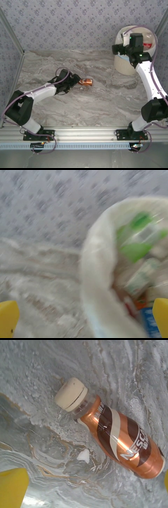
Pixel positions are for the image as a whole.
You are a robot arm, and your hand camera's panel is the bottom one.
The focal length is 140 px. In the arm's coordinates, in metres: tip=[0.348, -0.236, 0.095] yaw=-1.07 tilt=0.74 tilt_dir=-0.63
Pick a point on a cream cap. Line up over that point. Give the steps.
Cream cap: at (71, 394)
Where the gripper would land: (51, 447)
Error right in the image ≈ 0.008 m
Error up in the image ≈ 0.056 m
Image right, in the arm's axes = (cos(yaw), sin(yaw)) = (cos(-1.07), sin(-1.07)) = (0.480, -0.877)
Image up, in the arm's axes = (-sin(yaw), cos(yaw)) = (0.877, 0.480)
Move = error right × image right + error up × image up = 0.008 × (0.480, -0.877) + 0.056 × (0.877, 0.480) = (0.053, 0.020) m
Goal = tip + move = (0.348, -0.236) + (0.053, 0.020) = (0.401, -0.216) m
Length of the move = √(0.053² + 0.020²) = 0.057 m
Lined up before the move (within 0.02 m)? 0.057 ≥ 0.02, so no
